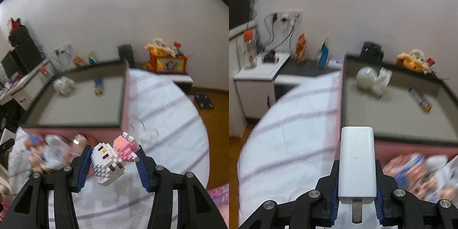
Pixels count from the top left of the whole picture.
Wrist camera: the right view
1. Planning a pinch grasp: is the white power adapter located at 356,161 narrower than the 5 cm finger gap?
yes
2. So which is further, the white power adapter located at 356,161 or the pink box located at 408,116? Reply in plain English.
Between the pink box located at 408,116 and the white power adapter located at 356,161, the one that lies farther from the camera is the pink box.
